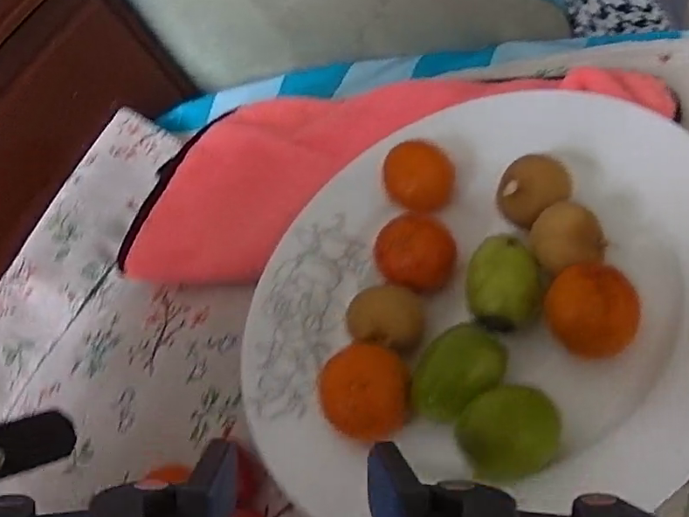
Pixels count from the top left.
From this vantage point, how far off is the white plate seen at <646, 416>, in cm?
17.9 centimeters

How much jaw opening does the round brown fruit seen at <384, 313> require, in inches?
1.1 inches

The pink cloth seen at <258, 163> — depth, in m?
0.340 meters

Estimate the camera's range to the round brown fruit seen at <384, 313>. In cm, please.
23.0 centimeters

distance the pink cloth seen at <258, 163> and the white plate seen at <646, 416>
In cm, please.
23.3 centimeters

